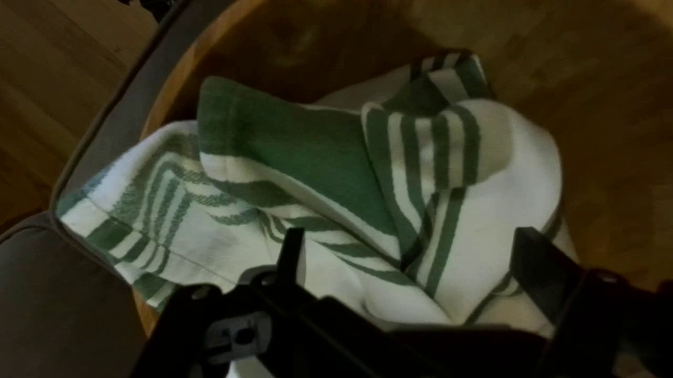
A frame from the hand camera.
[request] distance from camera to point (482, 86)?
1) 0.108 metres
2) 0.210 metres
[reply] 2) 0.210 metres
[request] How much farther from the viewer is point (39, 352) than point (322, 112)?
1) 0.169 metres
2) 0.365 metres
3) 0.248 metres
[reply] 1) 0.169 metres
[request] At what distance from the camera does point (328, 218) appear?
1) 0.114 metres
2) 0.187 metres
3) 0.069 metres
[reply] 2) 0.187 metres
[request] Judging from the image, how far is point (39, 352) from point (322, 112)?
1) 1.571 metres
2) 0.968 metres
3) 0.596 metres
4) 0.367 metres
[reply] 4) 0.367 metres
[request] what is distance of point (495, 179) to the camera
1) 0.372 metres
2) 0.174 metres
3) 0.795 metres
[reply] 2) 0.174 metres
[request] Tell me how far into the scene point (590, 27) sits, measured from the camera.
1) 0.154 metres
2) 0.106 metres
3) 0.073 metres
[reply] 1) 0.154 metres
